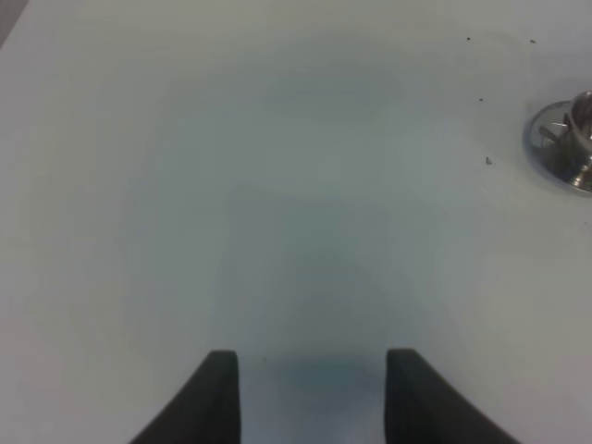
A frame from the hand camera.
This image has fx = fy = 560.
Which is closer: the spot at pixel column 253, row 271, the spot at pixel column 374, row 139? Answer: the spot at pixel column 253, row 271
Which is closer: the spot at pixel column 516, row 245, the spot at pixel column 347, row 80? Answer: the spot at pixel column 516, row 245
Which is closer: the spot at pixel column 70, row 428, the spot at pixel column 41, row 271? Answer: the spot at pixel column 70, row 428
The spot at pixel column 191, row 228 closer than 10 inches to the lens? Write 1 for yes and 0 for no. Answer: 0
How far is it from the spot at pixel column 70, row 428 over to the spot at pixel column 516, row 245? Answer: 13.6 inches
